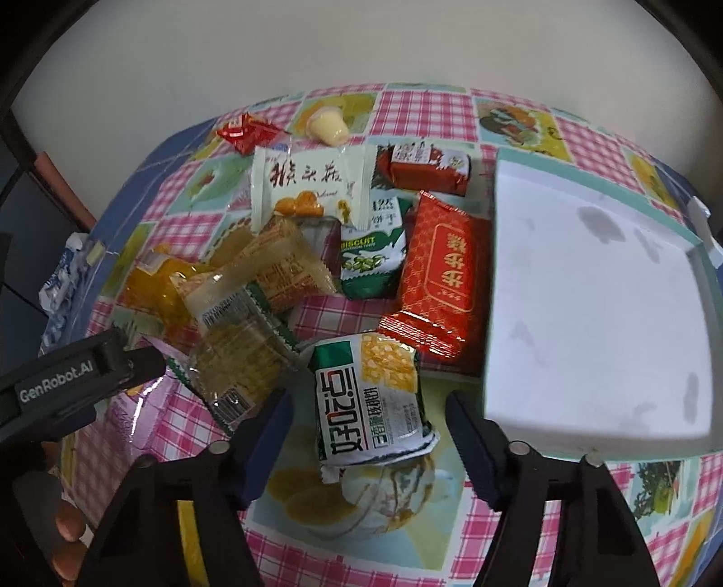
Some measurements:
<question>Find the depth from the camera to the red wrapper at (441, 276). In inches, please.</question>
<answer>~6.0in.</answer>
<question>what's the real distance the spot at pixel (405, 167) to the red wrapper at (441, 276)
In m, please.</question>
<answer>~0.107m.</answer>
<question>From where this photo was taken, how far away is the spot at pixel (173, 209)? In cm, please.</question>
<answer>~27.2cm.</answer>
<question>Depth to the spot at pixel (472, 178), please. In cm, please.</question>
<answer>~21.6cm.</answer>
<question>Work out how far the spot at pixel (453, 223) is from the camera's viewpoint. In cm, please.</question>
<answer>~17.5cm.</answer>
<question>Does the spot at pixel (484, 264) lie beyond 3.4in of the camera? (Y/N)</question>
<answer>Y.</answer>
